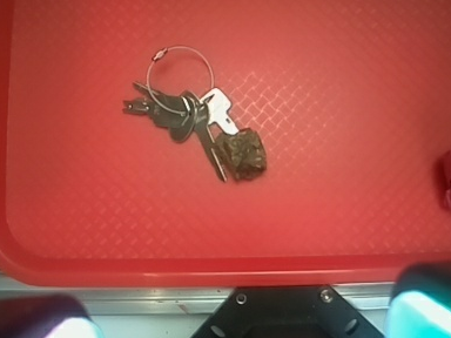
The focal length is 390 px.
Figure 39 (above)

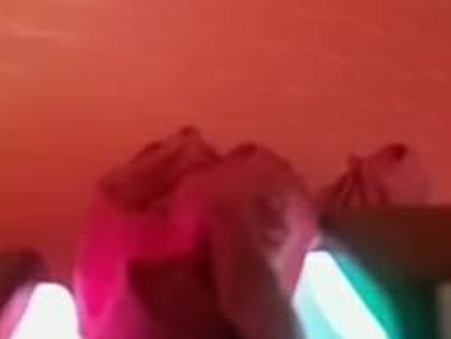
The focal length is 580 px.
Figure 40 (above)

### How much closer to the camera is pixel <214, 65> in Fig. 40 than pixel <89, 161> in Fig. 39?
170 millimetres

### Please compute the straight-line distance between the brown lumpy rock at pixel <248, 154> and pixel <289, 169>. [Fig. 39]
around 34 millimetres

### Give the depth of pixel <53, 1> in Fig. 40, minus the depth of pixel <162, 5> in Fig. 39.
-190 millimetres

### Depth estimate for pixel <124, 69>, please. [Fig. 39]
around 293 millimetres

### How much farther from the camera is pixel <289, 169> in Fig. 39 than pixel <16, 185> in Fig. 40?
170 millimetres

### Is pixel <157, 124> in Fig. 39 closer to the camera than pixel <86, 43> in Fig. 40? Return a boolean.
false

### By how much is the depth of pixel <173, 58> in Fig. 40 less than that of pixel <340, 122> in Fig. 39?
166 millimetres

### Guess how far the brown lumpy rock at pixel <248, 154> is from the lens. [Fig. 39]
around 270 millimetres

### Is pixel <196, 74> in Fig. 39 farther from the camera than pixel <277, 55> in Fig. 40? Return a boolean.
true

